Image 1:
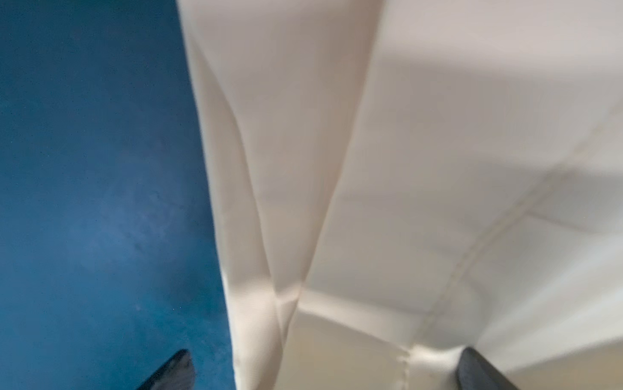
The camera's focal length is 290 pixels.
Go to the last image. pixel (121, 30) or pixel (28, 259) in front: Pixel (121, 30).
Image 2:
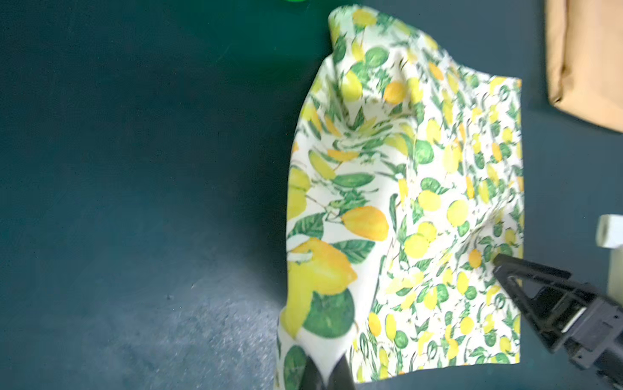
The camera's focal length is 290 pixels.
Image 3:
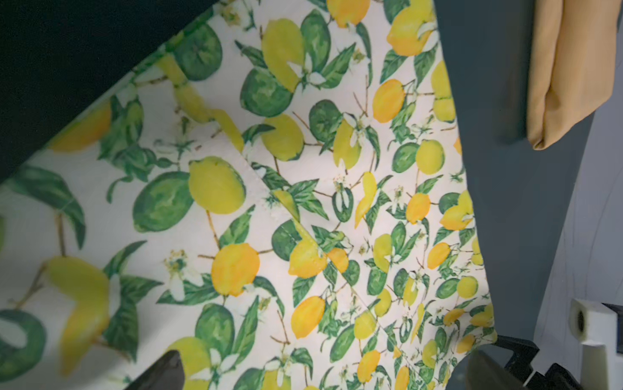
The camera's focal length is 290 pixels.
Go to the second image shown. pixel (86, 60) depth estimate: 22.9 cm.
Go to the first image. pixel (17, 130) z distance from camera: 8.9 cm.
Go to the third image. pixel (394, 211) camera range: 18.4 cm.
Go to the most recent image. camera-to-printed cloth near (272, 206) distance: 13.3 cm.
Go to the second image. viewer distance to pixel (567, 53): 40.7 cm.
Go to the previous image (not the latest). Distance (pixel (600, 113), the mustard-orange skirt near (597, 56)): 7.6 cm.
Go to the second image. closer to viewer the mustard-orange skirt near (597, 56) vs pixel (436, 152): Pixel (436, 152).
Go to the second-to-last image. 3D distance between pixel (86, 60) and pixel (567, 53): 57.6 cm.
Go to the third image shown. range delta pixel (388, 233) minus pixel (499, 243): -14.3 cm.
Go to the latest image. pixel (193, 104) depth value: 10.9 cm.
